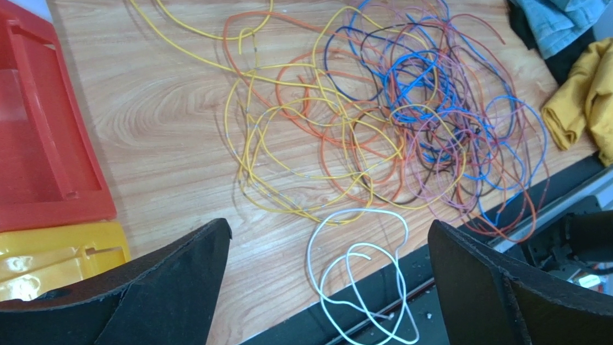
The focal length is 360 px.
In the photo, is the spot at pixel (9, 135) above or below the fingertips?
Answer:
Above.
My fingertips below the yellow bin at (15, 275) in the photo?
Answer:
No.
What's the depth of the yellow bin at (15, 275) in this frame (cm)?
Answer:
17.6 centimeters.
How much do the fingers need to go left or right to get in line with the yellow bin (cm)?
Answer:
Left: 15.6 centimeters.
